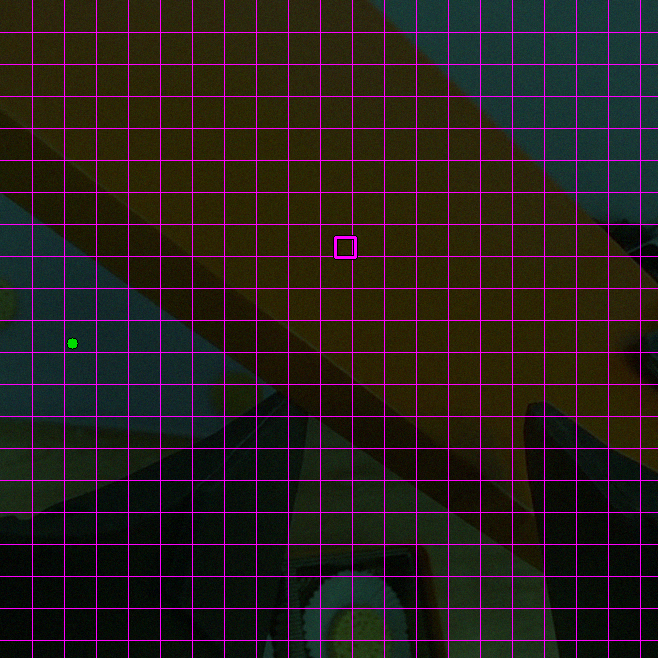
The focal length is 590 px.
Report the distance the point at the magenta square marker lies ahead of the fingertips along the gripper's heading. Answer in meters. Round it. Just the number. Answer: 0.04
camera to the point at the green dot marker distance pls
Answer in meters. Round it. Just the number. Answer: 0.42
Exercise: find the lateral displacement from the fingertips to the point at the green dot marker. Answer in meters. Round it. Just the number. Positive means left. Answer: 0.25
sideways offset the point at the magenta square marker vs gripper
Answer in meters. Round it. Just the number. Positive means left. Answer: 0.02
